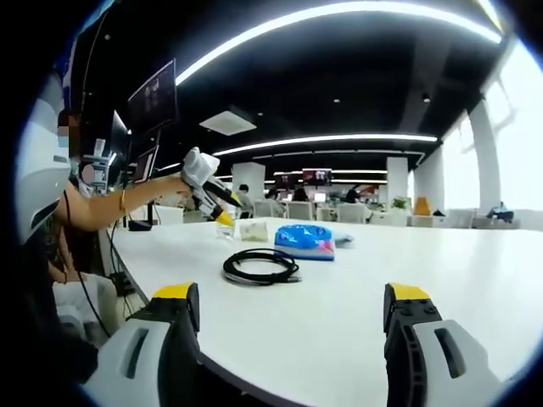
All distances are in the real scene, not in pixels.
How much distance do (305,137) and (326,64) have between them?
2.285m

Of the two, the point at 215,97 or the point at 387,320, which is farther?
the point at 215,97

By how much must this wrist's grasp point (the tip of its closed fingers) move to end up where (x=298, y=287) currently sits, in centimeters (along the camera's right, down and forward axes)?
(0.7, 6.3, 11.4)

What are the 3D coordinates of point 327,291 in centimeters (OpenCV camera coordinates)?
(5.8, 12.1, 22.8)

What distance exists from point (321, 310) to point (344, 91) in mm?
3259

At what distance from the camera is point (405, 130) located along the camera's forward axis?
3.281m

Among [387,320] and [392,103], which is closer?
[387,320]

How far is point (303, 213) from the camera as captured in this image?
9.977 ft

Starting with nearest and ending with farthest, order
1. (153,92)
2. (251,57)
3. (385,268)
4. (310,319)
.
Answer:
(310,319) → (385,268) → (153,92) → (251,57)

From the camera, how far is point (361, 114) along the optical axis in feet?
10.174

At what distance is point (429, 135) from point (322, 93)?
2.930 m

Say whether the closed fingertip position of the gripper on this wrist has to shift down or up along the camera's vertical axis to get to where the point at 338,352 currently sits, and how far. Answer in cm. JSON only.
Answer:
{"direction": "down", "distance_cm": 6.4}

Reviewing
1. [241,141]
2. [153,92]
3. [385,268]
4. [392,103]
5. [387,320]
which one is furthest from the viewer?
[241,141]

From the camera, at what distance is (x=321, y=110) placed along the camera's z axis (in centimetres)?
322.7

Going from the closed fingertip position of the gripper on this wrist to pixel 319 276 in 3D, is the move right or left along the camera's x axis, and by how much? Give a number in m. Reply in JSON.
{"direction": "right", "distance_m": 0.046}

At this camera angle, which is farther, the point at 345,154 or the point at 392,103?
the point at 345,154

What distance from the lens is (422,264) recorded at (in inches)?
11.59

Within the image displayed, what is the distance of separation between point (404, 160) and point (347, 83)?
329.6cm

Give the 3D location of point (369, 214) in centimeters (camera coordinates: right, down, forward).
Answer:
(144.9, 16.7, 286.8)

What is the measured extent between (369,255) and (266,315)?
329 millimetres

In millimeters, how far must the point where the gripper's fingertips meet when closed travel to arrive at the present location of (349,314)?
96

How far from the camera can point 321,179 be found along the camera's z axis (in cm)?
451.6

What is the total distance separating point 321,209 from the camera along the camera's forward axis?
10.500 feet

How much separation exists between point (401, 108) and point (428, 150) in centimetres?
210.8

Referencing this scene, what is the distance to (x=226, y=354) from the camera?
0.325ft

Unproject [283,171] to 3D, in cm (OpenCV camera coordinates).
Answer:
(-4.3, -99.5, 528.5)

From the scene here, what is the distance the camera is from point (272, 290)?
9.03 inches
